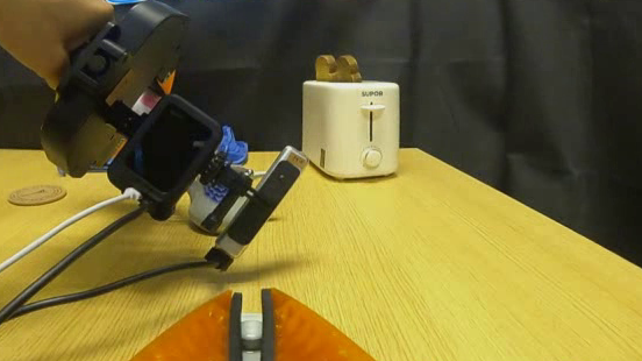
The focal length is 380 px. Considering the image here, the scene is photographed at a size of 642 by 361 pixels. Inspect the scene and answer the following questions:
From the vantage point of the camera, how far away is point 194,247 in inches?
13.93

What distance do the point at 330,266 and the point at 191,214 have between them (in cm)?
16.8

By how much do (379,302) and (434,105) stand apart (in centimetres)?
65.1

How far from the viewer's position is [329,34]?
0.736 m

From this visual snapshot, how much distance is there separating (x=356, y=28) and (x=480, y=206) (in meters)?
0.513

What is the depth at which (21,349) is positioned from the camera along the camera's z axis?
0.162 m

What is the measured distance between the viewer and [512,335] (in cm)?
22.0

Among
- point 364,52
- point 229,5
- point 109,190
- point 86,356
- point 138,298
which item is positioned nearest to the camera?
point 86,356

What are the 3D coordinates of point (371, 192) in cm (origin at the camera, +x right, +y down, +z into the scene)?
(7.4, 2.1, 53.5)

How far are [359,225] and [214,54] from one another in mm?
512

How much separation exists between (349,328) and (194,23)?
69.3 centimetres

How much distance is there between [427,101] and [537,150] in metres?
0.287

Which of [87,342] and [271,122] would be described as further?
[271,122]

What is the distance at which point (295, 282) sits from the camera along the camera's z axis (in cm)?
30.2

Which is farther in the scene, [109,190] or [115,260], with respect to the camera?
[109,190]

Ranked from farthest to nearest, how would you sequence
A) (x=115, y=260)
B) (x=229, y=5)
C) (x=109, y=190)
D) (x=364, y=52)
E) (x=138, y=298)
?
(x=364, y=52) → (x=229, y=5) → (x=109, y=190) → (x=115, y=260) → (x=138, y=298)

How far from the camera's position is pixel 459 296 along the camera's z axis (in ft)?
0.908

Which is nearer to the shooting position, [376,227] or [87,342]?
[87,342]

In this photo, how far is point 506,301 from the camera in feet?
0.862

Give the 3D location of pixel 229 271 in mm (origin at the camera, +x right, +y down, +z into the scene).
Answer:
(-76, 93, 312)

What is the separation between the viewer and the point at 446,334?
0.231m

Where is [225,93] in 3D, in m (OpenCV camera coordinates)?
(-0.196, -0.202, 0.730)

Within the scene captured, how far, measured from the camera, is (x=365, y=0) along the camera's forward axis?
73.0 centimetres
